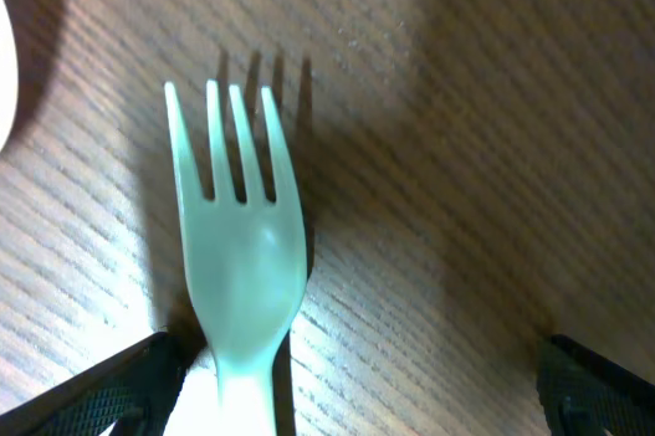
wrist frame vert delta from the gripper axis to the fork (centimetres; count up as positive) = 2.8
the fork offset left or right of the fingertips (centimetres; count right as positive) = -2.1
